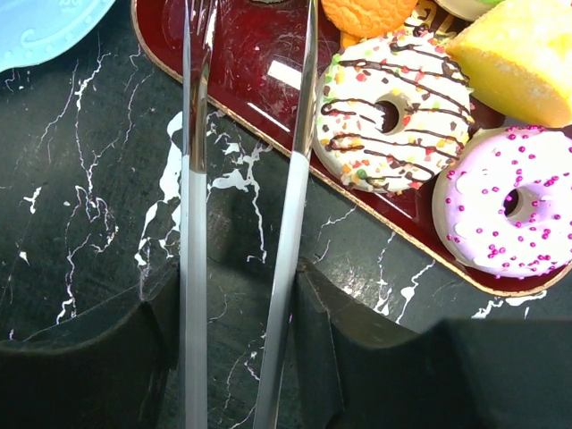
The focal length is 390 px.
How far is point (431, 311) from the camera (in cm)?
21.1
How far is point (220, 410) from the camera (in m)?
0.234
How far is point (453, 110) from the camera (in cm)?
15.9
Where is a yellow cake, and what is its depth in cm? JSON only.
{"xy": [526, 53], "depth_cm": 13.3}
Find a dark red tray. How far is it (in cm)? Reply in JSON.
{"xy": [261, 29], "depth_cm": 18.9}
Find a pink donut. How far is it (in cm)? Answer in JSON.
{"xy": [529, 161], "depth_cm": 15.8}
